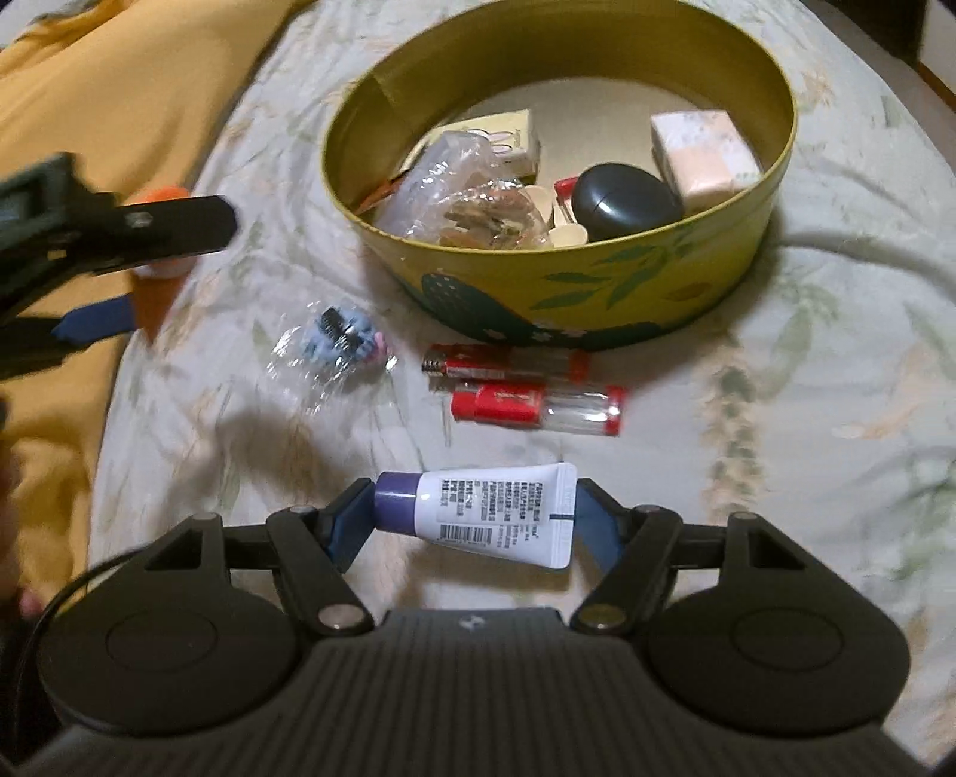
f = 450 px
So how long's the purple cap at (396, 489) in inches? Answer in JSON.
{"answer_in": 0.7}
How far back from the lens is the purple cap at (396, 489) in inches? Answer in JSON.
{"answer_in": 5.0}
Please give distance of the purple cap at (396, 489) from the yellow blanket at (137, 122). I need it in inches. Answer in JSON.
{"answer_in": 20.6}
